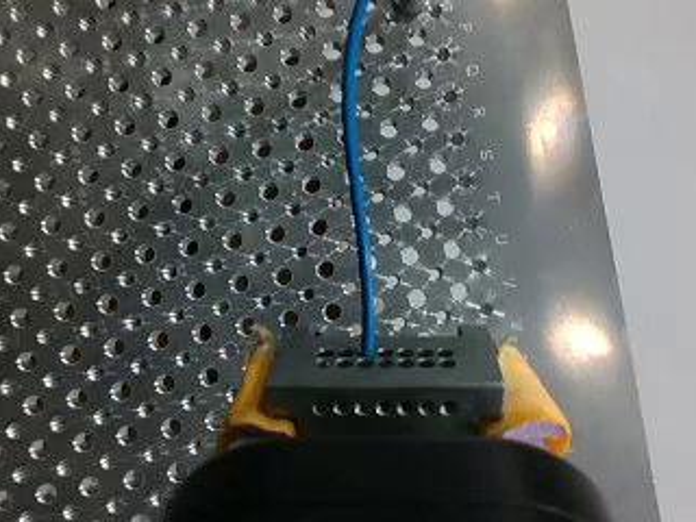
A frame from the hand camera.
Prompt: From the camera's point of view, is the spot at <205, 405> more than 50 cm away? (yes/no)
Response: No.

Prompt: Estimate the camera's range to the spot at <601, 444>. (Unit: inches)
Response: 11.4 in.

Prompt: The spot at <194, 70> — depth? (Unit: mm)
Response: 311 mm.

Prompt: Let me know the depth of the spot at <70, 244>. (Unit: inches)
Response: 12.1 in.

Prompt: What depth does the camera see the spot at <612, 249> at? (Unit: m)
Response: 0.298 m.

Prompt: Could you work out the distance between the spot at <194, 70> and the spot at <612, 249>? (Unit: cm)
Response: 21.0 cm.

